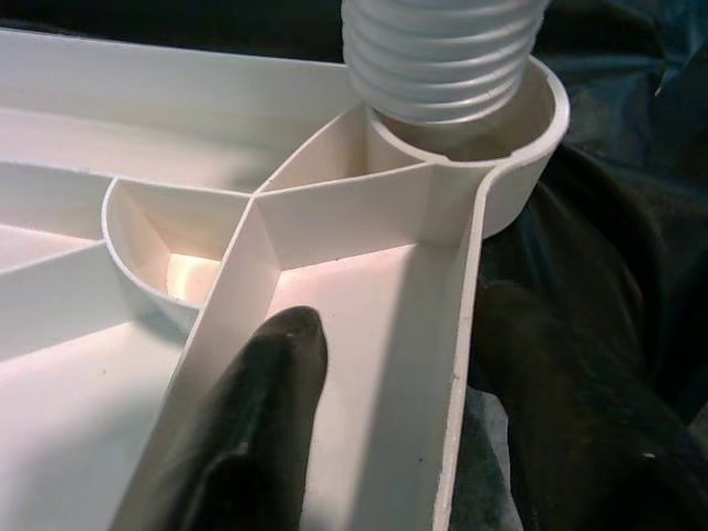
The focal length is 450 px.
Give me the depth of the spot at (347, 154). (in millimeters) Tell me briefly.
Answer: The estimated depth of the spot at (347, 154) from the camera is 155 mm.
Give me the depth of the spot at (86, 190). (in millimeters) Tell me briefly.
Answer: The estimated depth of the spot at (86, 190) from the camera is 138 mm.
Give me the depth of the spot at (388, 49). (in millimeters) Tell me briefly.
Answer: The estimated depth of the spot at (388, 49) from the camera is 104 mm.
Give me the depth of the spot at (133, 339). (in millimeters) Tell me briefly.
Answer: The estimated depth of the spot at (133, 339) from the camera is 132 mm.
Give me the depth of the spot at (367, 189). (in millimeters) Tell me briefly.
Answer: The estimated depth of the spot at (367, 189) from the camera is 120 mm.
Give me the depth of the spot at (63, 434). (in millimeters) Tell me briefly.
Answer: The estimated depth of the spot at (63, 434) from the camera is 117 mm.
